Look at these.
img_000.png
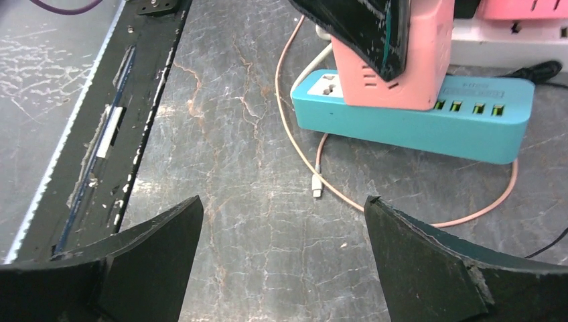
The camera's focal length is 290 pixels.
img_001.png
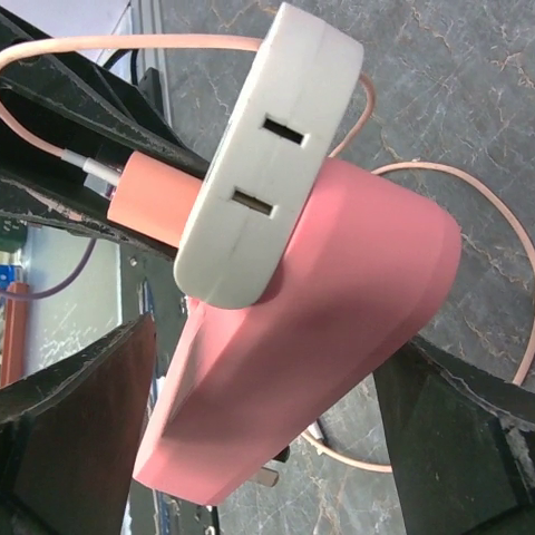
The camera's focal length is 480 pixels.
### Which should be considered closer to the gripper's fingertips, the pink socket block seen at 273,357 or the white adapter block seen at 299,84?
the pink socket block

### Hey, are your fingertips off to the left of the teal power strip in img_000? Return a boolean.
true

